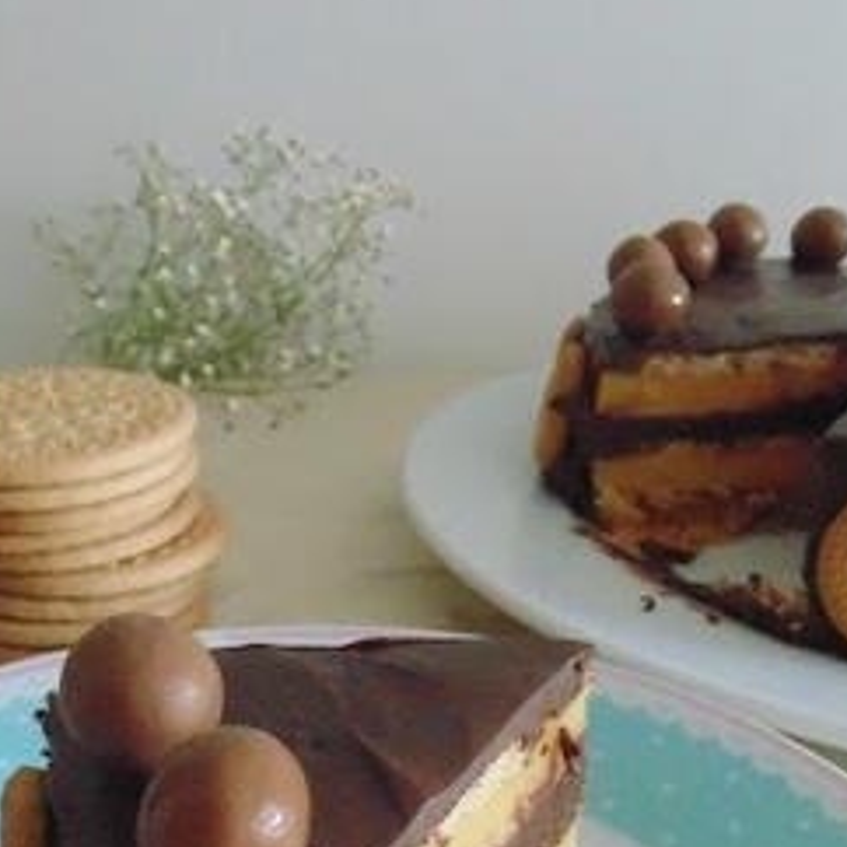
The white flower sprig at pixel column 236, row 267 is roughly 7.1 cm across.
